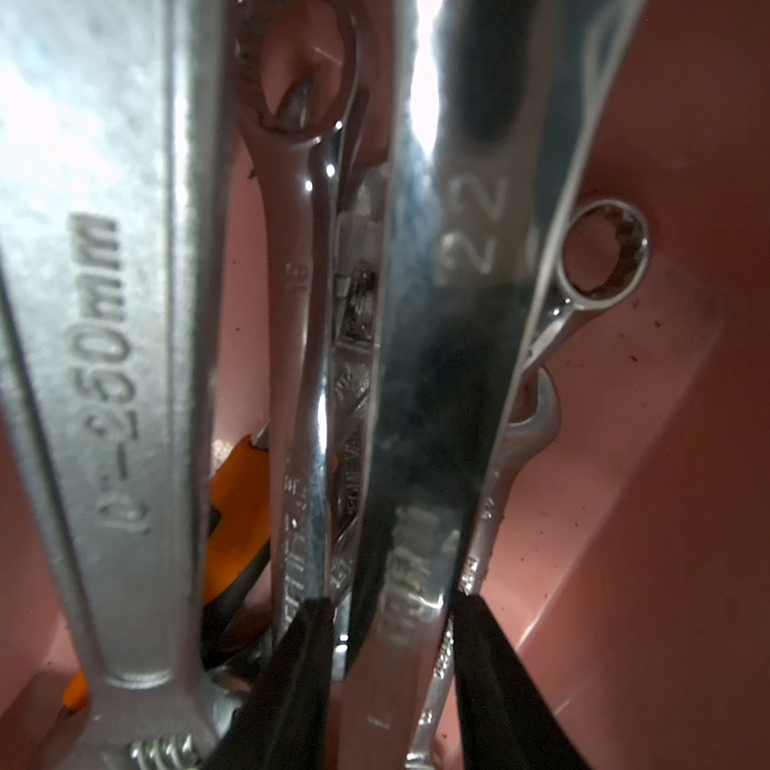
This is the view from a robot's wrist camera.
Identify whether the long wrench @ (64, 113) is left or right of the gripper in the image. Left
